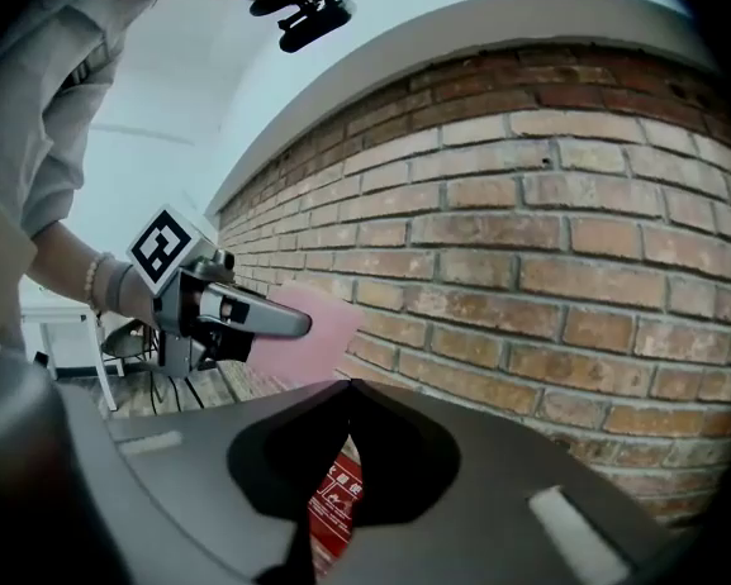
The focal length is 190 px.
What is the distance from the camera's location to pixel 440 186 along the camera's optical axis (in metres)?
0.291

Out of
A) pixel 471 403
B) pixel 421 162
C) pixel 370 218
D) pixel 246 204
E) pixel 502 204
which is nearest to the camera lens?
pixel 502 204

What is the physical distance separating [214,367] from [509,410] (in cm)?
219.0

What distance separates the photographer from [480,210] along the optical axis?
0.839 feet

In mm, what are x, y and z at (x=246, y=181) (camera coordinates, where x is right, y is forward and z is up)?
(-639, 838, 606)

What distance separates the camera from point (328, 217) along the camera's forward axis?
0.462 meters

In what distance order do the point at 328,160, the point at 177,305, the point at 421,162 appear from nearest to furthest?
the point at 177,305 → the point at 421,162 → the point at 328,160

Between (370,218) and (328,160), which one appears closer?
(370,218)

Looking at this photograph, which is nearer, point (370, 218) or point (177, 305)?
point (177, 305)

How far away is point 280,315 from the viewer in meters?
0.169

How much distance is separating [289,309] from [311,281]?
0.346 meters

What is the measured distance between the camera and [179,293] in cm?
11.7

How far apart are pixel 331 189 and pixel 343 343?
0.418m

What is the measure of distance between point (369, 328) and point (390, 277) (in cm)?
11.4

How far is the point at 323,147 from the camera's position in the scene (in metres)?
0.476

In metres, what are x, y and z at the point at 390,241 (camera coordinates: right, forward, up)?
(0.048, 0.354, 0.097)

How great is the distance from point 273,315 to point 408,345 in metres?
0.250

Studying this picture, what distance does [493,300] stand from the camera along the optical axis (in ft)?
0.826

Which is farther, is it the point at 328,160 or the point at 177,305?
the point at 328,160

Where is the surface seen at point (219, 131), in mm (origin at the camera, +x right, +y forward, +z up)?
(-1351, 1176, 1540)

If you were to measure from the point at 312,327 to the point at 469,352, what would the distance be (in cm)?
23.7

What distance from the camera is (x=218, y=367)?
1.457 meters

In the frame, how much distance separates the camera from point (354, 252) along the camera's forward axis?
1.348ft
